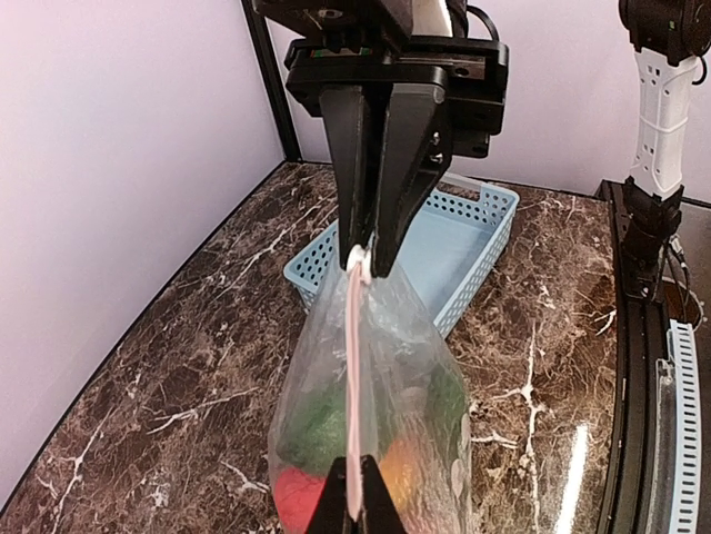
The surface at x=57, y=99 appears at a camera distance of 40.2 centimeters.
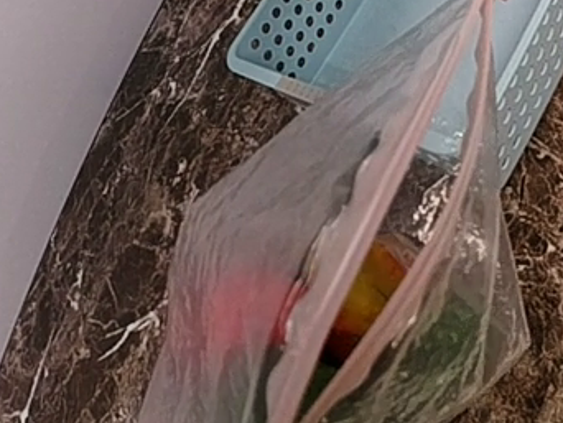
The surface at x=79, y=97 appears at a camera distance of 63.2 centimeters.
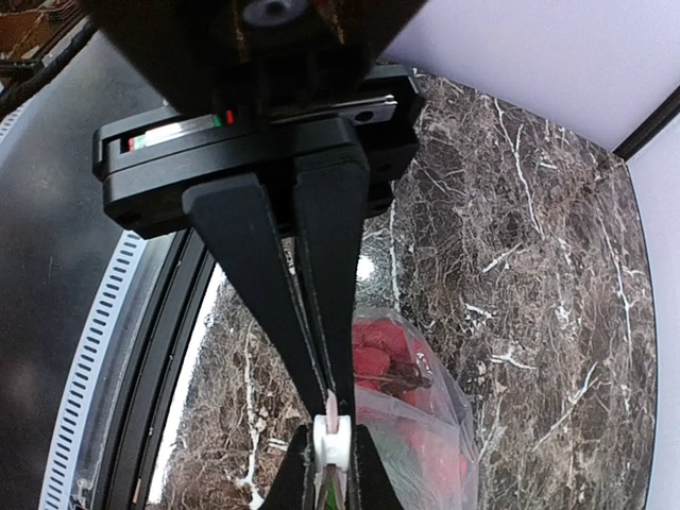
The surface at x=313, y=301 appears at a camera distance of 9.3 centimeters.
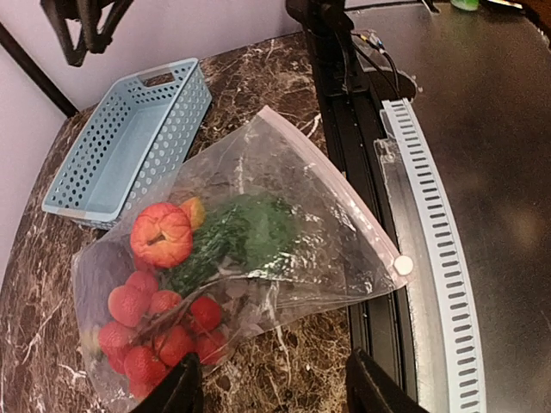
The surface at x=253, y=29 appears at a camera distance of 60.1 centimeters.
